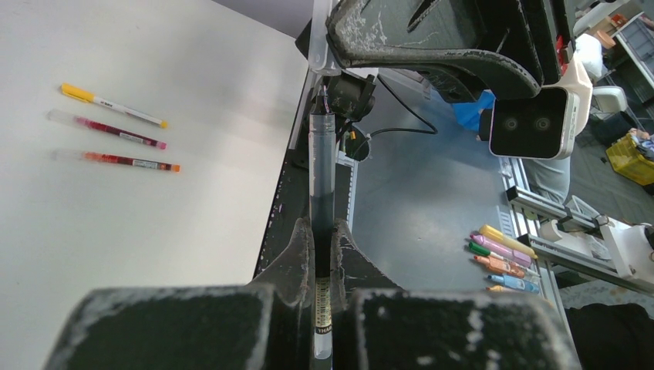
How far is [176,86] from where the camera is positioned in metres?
0.540

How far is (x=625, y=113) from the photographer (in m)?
3.195

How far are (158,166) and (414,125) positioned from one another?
20.74 inches

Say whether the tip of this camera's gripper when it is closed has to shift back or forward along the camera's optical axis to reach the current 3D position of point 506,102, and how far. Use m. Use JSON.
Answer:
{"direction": "forward", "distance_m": 0.058}

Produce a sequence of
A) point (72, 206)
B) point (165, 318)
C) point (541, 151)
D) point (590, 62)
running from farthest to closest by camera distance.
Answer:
point (590, 62), point (72, 206), point (541, 151), point (165, 318)

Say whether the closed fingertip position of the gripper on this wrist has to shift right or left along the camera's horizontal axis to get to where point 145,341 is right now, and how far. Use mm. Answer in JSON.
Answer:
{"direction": "left", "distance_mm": 16}

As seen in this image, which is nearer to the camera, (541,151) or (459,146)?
(541,151)

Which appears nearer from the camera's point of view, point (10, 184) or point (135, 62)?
point (10, 184)

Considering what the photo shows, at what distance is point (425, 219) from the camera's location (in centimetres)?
60.6

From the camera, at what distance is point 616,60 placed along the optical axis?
375.4cm

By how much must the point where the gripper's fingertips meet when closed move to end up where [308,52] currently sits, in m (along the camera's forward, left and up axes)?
(-0.034, 0.005, 0.064)

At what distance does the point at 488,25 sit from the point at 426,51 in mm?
45

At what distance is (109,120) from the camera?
465mm

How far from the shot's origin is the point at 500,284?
585mm

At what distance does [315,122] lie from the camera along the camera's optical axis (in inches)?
4.59

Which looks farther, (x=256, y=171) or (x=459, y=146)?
(x=459, y=146)

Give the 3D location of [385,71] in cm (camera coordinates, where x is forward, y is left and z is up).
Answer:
(80.6, -13.8, 28.1)

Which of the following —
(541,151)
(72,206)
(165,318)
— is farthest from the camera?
(72,206)

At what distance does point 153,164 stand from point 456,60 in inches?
16.89

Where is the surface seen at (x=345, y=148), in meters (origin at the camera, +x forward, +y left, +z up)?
(0.613, -0.030, 0.070)

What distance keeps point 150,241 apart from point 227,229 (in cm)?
9.4

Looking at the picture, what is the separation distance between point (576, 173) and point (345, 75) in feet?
9.557

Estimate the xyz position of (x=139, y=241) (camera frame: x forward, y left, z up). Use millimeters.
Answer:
(401, 230, -67)

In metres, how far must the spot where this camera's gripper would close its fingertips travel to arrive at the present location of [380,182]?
0.470

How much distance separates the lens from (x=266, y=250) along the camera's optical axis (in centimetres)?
45.8

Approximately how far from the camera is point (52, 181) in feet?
1.299

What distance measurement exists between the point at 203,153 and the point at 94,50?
0.242m
